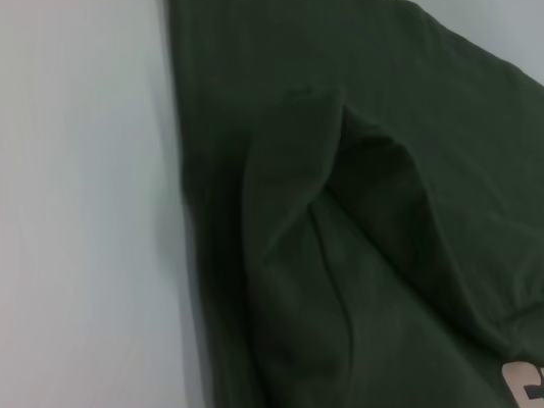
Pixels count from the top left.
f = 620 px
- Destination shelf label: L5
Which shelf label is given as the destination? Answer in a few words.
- Shelf L5
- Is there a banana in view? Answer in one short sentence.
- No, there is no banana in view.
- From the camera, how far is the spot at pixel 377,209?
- 0.300 metres.
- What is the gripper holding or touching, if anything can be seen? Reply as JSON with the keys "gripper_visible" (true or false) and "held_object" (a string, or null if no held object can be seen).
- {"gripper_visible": false, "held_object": null}
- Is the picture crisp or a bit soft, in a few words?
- A bit soft and blurry
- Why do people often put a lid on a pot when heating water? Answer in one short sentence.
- A lid keeps heat in, so the water boils sooner.
